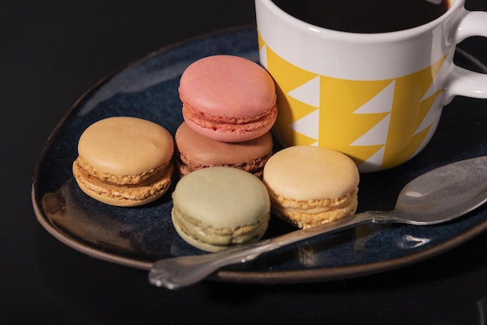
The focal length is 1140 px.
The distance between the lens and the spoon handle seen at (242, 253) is 496 mm.
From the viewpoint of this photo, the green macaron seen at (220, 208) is 500 mm away.
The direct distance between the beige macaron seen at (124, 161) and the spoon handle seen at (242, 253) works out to 76 mm.
